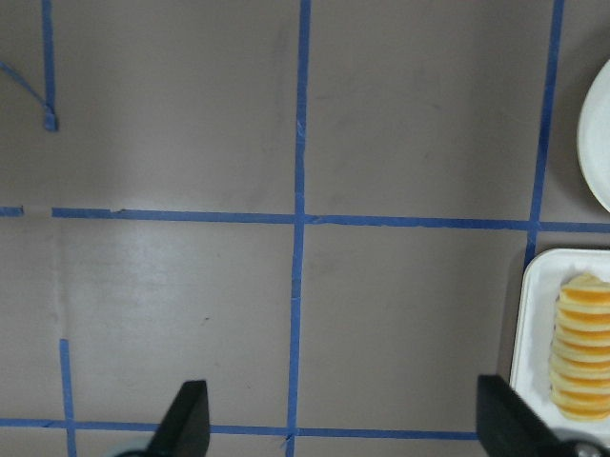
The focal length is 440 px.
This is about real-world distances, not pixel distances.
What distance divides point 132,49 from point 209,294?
251mm

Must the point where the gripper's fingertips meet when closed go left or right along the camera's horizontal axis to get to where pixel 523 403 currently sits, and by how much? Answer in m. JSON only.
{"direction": "right", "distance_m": 0.049}

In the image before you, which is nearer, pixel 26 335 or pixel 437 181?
pixel 437 181

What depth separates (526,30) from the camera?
416 mm

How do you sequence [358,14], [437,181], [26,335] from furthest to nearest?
[26,335]
[437,181]
[358,14]

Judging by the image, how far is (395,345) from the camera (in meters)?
0.473

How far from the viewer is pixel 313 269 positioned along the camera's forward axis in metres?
0.458

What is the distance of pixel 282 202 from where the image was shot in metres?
0.446

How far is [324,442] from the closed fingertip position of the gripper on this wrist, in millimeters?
379

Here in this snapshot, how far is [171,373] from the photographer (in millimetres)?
479

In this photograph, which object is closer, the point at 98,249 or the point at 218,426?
the point at 98,249

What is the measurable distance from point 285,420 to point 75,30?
45.0cm

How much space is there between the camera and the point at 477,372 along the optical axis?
1.569 feet

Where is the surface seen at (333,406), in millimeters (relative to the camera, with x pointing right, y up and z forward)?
(29, -195, 485)

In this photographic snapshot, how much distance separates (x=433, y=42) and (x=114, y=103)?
310 mm

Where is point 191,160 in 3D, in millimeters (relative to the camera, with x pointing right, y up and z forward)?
(-115, 67, 438)

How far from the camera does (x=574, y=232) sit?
0.450 meters

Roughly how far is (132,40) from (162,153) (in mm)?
109

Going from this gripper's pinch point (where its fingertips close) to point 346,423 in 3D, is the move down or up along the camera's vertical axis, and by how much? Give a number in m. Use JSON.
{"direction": "down", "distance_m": 0.157}

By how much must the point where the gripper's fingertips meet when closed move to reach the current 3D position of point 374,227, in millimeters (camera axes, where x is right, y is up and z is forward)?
(56, 59, 290)

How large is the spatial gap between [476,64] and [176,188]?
1.030 ft

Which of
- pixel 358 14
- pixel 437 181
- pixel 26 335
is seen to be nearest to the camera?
pixel 358 14

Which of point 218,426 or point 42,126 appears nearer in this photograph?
point 42,126

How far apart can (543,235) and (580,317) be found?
86mm

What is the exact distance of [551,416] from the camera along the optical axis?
1.590 feet

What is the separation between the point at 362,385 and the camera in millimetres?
481

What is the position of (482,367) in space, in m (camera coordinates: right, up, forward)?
(0.189, -0.150, 0.477)
